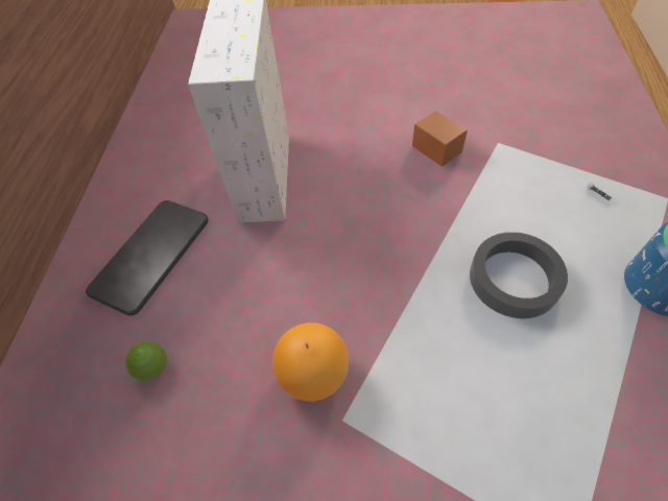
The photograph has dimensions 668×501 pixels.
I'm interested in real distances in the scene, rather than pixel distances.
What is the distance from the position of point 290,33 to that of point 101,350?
641 mm

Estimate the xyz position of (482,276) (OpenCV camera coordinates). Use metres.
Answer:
(0.165, 0.028, 0.507)

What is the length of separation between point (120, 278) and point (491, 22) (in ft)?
2.50

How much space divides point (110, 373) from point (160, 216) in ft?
0.68

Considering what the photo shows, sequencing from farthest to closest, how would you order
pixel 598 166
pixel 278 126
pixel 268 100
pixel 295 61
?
pixel 295 61 > pixel 598 166 > pixel 278 126 > pixel 268 100

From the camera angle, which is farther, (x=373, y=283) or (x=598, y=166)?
(x=598, y=166)

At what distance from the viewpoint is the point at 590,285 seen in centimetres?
52.0

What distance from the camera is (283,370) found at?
422 mm

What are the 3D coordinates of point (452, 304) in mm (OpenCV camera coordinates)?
(134, 61, 516)

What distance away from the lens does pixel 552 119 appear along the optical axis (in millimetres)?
681

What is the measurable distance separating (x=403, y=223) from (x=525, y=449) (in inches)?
11.22

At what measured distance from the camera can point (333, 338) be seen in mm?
435

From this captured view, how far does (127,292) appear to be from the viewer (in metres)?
0.54

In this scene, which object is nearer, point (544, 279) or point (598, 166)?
point (544, 279)

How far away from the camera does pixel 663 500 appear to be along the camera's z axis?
1.307 ft

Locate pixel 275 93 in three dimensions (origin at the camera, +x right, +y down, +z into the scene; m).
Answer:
(-0.072, -0.192, 0.559)

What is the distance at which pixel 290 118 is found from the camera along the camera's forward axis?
2.337 feet

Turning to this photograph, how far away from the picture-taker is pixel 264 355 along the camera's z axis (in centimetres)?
49.3

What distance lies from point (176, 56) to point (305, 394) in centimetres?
67.9

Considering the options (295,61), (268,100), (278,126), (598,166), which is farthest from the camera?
(295,61)

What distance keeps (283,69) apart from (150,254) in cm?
41.0

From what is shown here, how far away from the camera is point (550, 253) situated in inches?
20.45
